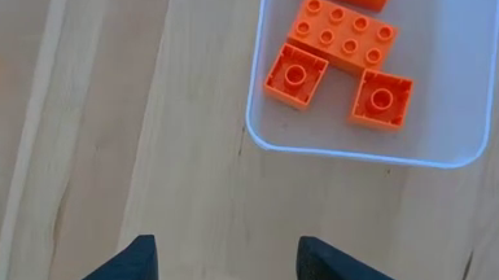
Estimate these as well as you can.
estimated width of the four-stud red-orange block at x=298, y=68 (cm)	3
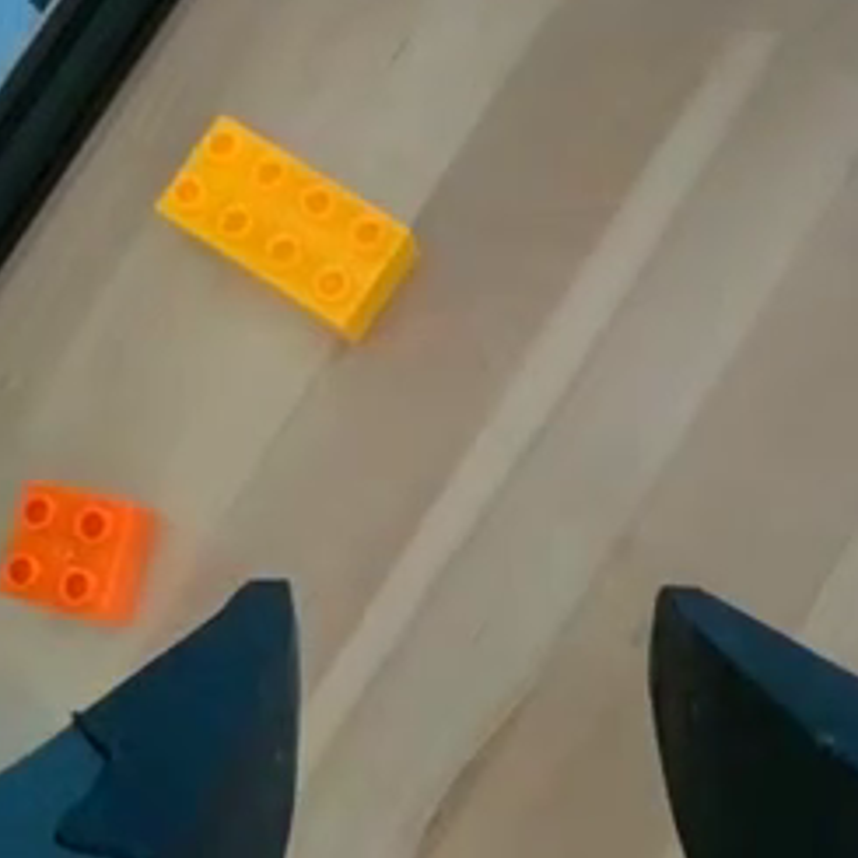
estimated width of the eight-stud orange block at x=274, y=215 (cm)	3
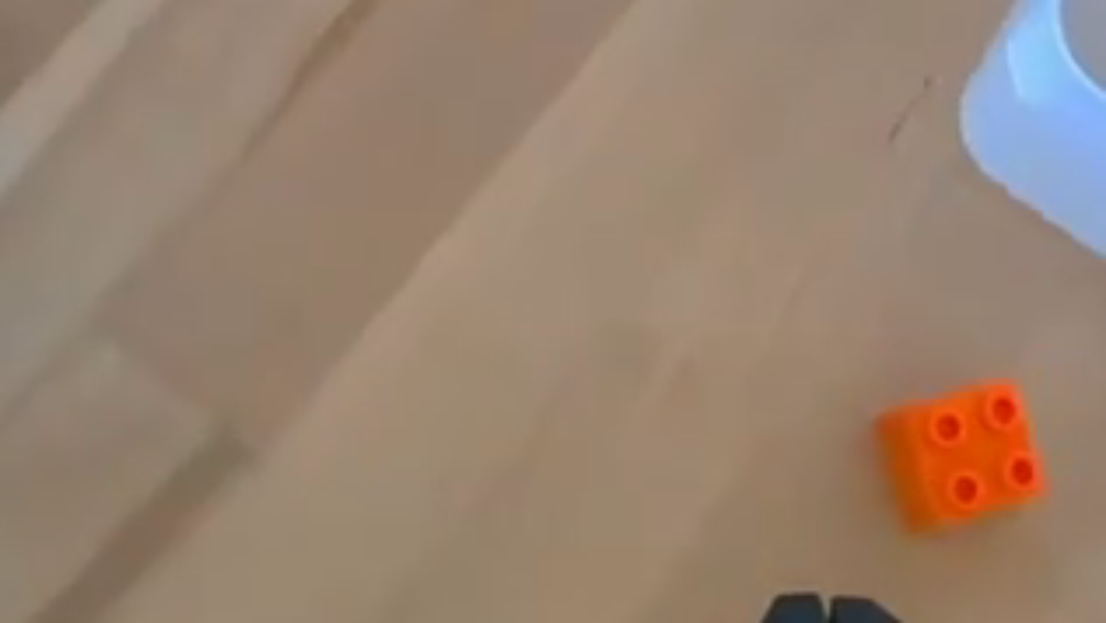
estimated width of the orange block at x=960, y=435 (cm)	4
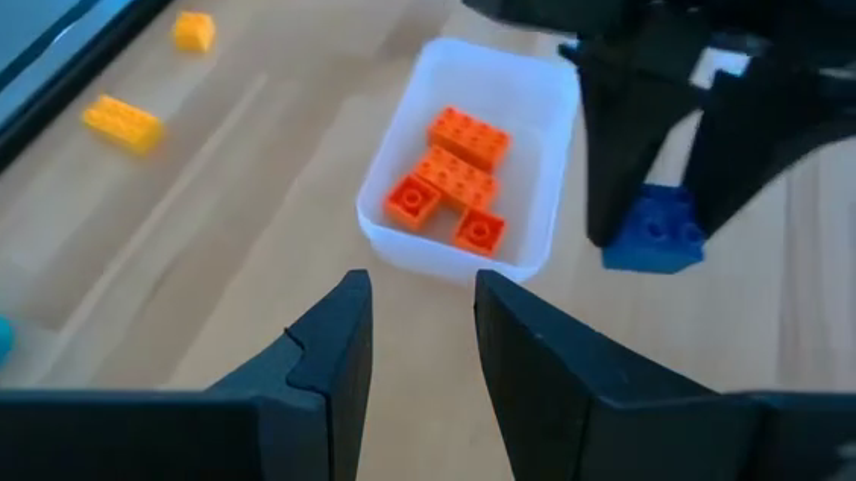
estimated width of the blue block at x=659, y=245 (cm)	3
